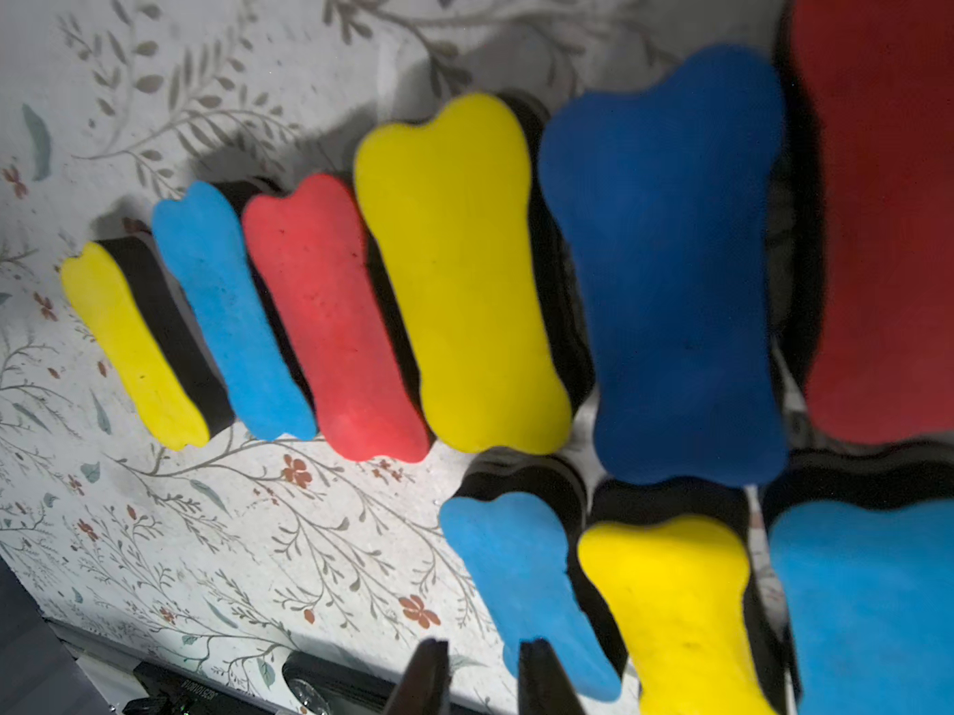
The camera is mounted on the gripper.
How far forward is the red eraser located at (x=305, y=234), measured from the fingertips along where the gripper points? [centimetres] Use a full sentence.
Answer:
The remaining forward travel before the fingers are even with the red eraser located at (x=305, y=234) is 5 centimetres.
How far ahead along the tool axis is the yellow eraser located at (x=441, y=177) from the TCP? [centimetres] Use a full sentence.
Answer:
Measured along the approach axis, the fingertips are short of the yellow eraser located at (x=441, y=177) by 3 centimetres.
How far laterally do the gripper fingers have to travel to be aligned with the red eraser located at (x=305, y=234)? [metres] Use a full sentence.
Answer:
The lateral move that lines the hand up with the red eraser located at (x=305, y=234) is 0.04 metres left.
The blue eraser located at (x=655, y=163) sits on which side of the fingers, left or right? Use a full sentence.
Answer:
To line up with the blue eraser located at (x=655, y=163), the gripper must shift right.
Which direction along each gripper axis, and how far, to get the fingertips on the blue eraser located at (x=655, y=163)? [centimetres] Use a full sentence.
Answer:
The fingertips will meet the blue eraser located at (x=655, y=163) after a gripper-frame move of 3 centimetres right, 9 centimetres up and 2 centimetres forward.
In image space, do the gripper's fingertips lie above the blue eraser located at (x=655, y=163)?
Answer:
No.
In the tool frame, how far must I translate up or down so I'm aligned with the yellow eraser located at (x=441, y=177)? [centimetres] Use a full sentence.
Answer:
The up/down move of the end effector in its own frame that lines it up with the yellow eraser located at (x=441, y=177) is 8 centimetres up.
